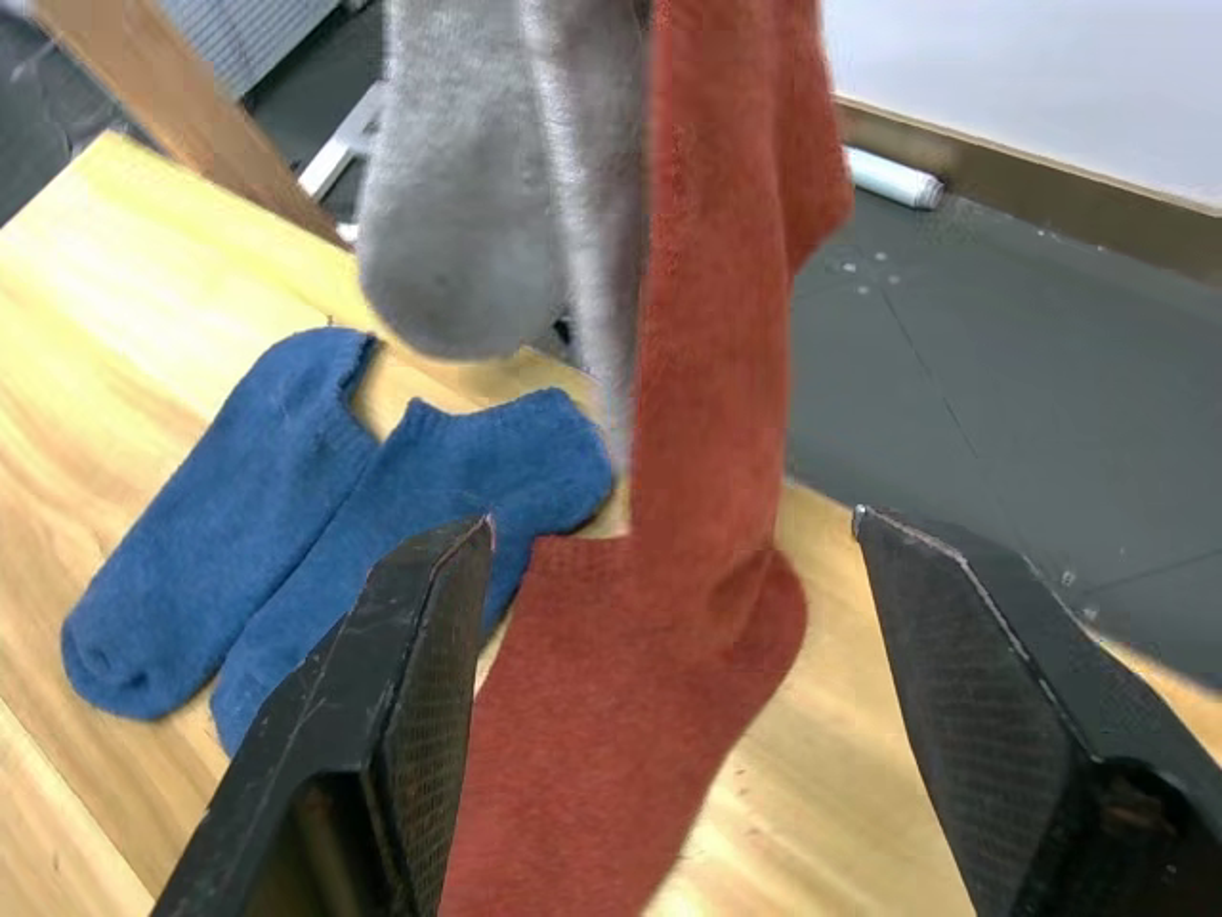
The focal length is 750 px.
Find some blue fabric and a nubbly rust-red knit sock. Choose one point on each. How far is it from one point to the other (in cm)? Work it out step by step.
Blue fabric: at (260, 486), depth ≈ 30.9 cm
Nubbly rust-red knit sock: at (652, 640), depth ≈ 24.5 cm
Offset across the image ≈ 16.7 cm
Depth offset = 30.9 − 24.5 = 6.4 cm
Straight-line distance = √(offset across the image² + depth offset²) = √(16.7² + 6.4²) = 17.9 cm
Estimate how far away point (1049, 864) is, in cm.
6.3
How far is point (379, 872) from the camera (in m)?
0.06
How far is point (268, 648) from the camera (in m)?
0.27
